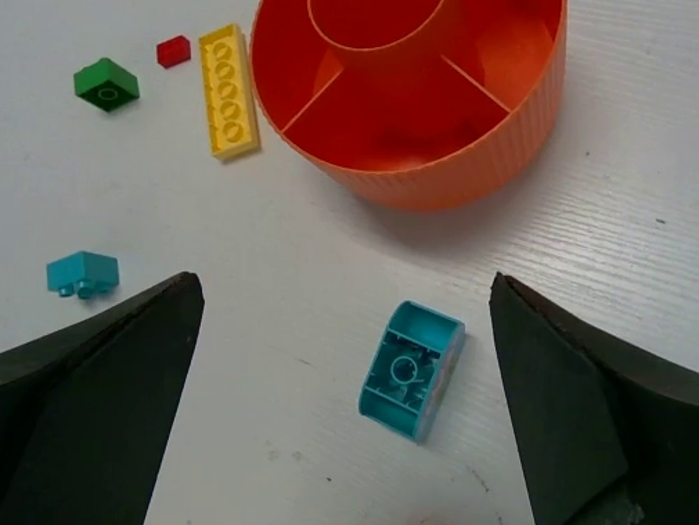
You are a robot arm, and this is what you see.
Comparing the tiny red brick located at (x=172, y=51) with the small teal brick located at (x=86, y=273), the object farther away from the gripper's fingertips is the tiny red brick.
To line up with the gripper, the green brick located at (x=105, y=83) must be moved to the right in this image.
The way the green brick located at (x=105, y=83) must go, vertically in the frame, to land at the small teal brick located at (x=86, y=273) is down.
